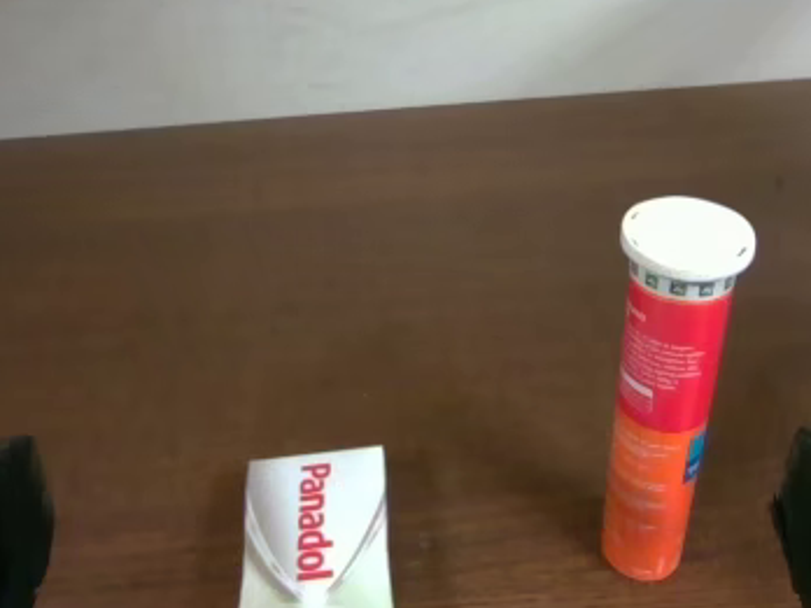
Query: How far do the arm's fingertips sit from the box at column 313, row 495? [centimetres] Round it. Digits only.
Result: 18
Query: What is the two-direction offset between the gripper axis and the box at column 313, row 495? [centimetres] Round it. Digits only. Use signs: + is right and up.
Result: (-4, -13)
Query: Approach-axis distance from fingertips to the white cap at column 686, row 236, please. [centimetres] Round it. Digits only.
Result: 11
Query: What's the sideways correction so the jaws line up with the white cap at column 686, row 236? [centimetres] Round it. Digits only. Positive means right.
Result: +7
